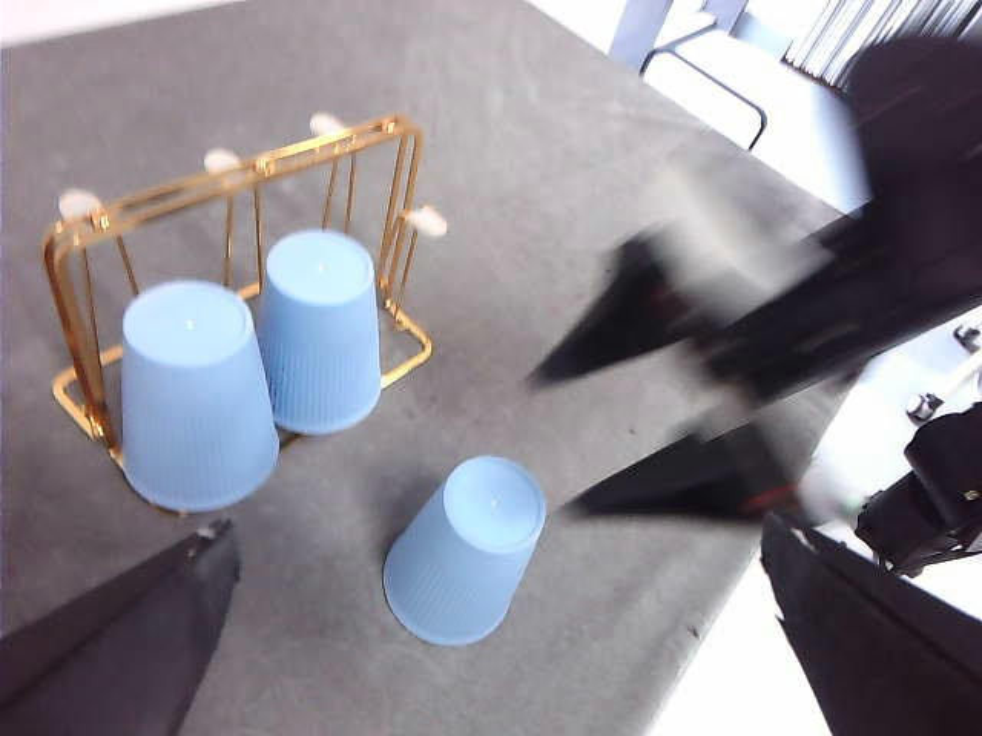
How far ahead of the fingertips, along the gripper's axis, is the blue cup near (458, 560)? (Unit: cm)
20

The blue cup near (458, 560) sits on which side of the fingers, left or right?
left

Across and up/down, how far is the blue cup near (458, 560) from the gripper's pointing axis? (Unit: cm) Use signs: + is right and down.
-2, 15

